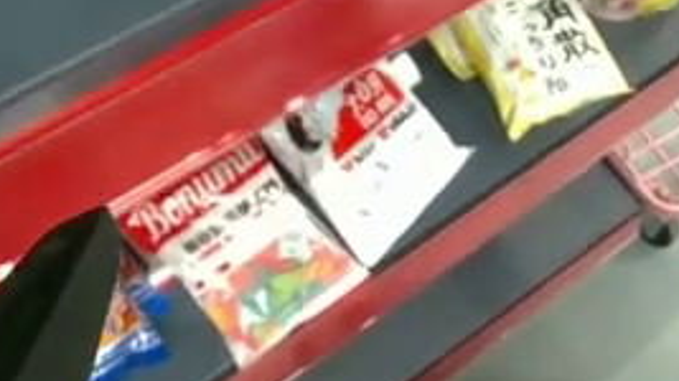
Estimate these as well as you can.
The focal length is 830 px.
[request] Which of the two, the snack packets @ (x=334, y=189) or the spot at pixel (x=52, y=349), is further from the camera?
[reply] the snack packets @ (x=334, y=189)
[request] quick q: the spot at pixel (x=596, y=189) farther from cam than the spot at pixel (x=273, y=234)? Return a boolean.
[reply] true
[request] Work out how far the spot at pixel (x=194, y=270) is from the camera's viewpoint.
[reply] About 62.4 centimeters from the camera.
